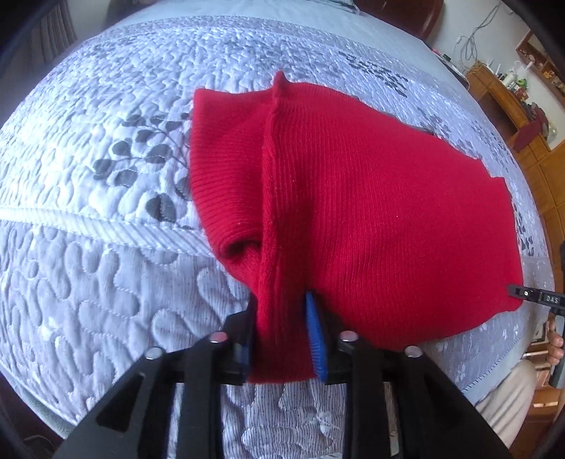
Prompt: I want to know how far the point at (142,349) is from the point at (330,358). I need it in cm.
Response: Straight line: 9.9 cm.

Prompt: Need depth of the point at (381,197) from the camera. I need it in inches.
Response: Looks like 5.8 in.

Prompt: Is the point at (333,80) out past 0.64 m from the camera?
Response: No.

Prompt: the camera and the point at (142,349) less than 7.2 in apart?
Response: Yes.

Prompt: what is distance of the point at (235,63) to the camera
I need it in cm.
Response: 22.5 cm or so.

